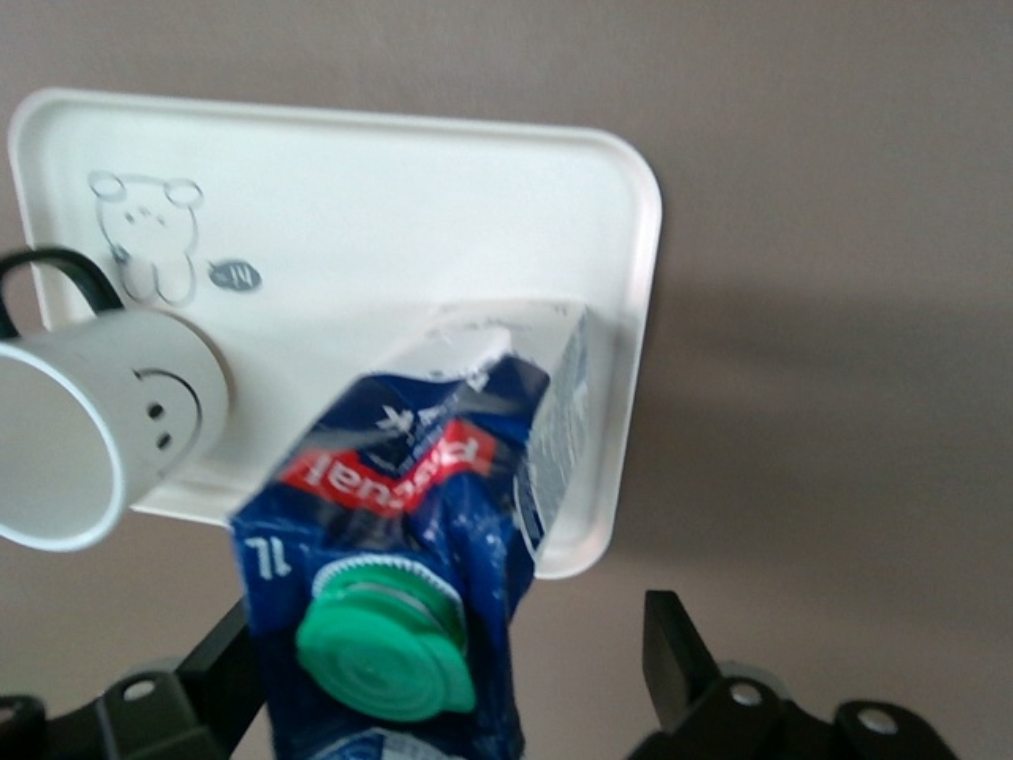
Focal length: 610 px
Input: In which direction, rightward or leftward from the camera, would a sideways sweep of the black handle at column 79, row 268 bring it into contact with the green cap at column 382, row 637?
Output: rightward
Input: If the mug at column 114, row 396 is dragged toward the green cap at column 382, row 637, which side of the mug at column 114, row 396 leads, left or right?
Output: right
Input: Which side of the photo, bottom or top, should a crop start from so that the green cap at column 382, row 637 disappears before the mug at column 114, row 396?
Output: bottom
Input: Is the sign of range_to(the mug at column 114, row 396) minus range_to(the green cap at column 382, row 637) positive or negative?
Output: positive
Input: If the image centre were the origin and the x-axis pointed left, would the black handle at column 79, row 268's x value be positive or negative?
Output: positive
